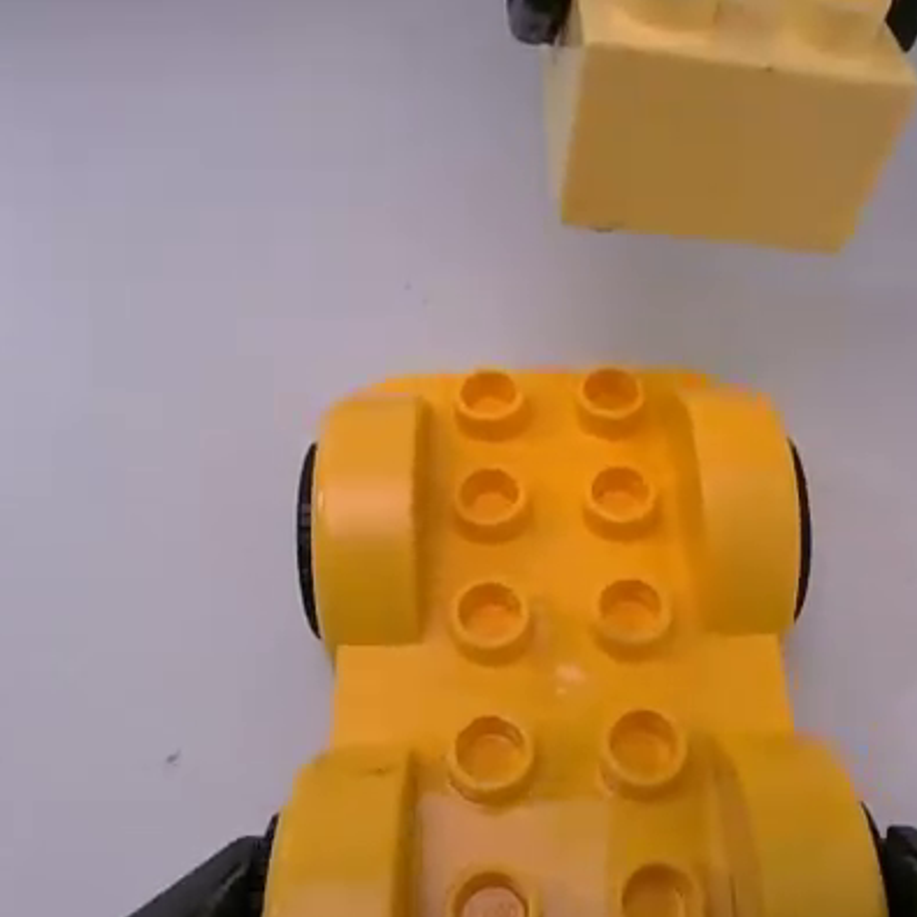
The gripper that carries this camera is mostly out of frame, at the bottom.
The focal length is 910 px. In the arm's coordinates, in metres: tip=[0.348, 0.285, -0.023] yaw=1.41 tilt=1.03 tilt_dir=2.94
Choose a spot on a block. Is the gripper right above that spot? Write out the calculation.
Block: pixel (723, 128)
Where the gripper would land: (580, 885)
Gap right in the image ~ 0.012 m
Gap up in the image ~ 0.060 m
Image right, in the arm's axes = (cos(yaw), sin(yaw)) = (cos(1.41), sin(1.41)) = (0.160, 0.987)
Image up, in the arm's axes = (-sin(yaw), cos(yaw)) = (-0.987, 0.160)
Move = gap right * image right + gap up * image up = 0.012 * (0.160, 0.987) + 0.060 * (-0.987, 0.160) = (-0.057, 0.021) m
New position = tip + move = (0.348, 0.285) + (-0.057, 0.021) = (0.291, 0.306) m
Length of the move = sqrt((-0.057)**2 + 0.021**2) = 0.061 m
Lined up (within 0.02 m)? 0.061 >= 0.02, so no
